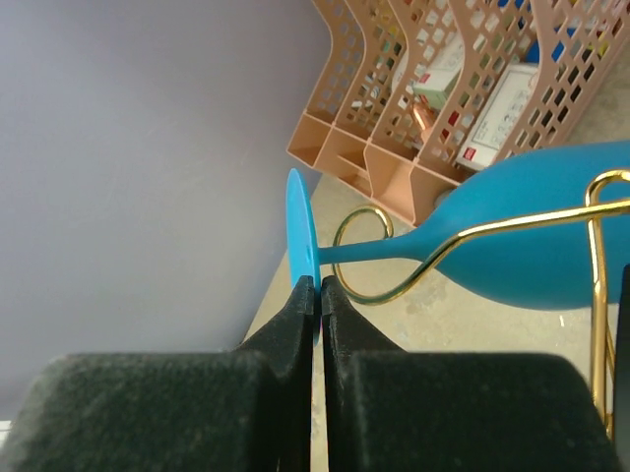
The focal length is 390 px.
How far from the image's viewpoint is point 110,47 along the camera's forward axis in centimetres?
46.5

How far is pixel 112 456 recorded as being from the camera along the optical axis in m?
0.030

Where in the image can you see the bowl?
(532, 231)

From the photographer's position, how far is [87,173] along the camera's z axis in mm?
512

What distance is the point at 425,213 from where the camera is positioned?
0.442 meters

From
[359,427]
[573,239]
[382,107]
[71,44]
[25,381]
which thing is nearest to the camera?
[359,427]

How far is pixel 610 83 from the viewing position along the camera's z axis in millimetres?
358

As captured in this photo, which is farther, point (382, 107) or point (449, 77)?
point (382, 107)

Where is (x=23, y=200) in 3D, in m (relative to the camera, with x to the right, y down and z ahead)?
(-0.381, -0.053, 0.486)

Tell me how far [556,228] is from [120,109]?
52.5cm

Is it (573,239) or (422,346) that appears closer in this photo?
(573,239)

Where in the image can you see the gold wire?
(595, 295)

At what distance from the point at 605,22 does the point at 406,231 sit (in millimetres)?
280

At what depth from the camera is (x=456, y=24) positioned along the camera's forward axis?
34.8 cm

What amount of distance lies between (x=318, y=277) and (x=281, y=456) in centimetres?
8.7

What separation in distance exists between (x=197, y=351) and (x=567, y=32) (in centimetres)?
73.0

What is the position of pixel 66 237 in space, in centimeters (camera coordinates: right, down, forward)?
(-35.5, -0.5, 53.2)

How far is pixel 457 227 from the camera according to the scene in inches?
6.51

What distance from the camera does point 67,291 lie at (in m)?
0.565
